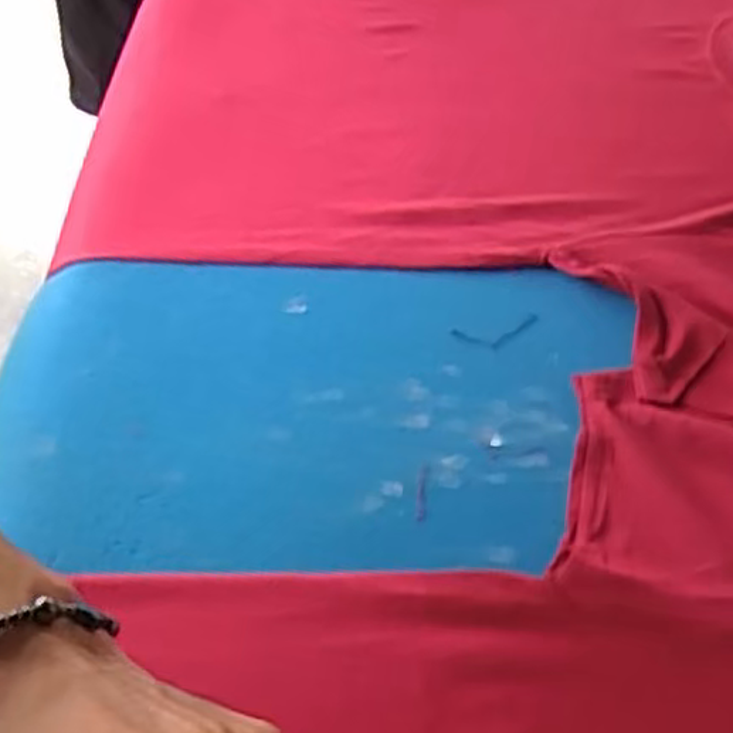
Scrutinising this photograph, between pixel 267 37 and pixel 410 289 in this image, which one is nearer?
pixel 410 289

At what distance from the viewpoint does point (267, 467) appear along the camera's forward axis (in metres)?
0.511

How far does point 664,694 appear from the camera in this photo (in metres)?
0.423

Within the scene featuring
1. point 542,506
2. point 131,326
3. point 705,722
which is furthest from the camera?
point 131,326

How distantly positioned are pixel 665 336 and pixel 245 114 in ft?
1.158

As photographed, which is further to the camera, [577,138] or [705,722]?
[577,138]

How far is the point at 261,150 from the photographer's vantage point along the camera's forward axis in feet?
2.241

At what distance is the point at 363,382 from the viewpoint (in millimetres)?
548

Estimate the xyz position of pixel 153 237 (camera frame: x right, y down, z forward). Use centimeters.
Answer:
(-13.6, -8.3, 63.5)

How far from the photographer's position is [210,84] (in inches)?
29.04

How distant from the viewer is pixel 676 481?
19.43 inches

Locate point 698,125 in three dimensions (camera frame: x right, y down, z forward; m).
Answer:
(0.255, -0.184, 0.702)

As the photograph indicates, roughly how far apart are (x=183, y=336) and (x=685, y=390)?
30.1cm

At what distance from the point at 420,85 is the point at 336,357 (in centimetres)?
27.7

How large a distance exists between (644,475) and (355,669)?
188 mm

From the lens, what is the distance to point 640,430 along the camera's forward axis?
1.698 feet

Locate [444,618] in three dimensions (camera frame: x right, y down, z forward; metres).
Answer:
(0.039, 0.124, 0.450)

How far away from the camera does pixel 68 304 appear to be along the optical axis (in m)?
0.608

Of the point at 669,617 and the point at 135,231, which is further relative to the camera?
the point at 135,231

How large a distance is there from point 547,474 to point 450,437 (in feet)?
0.193

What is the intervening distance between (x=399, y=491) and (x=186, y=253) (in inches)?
8.98

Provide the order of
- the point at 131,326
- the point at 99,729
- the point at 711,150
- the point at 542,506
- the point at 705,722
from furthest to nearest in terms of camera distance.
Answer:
the point at 711,150 → the point at 131,326 → the point at 542,506 → the point at 705,722 → the point at 99,729

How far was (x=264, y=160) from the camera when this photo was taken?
2.223 ft
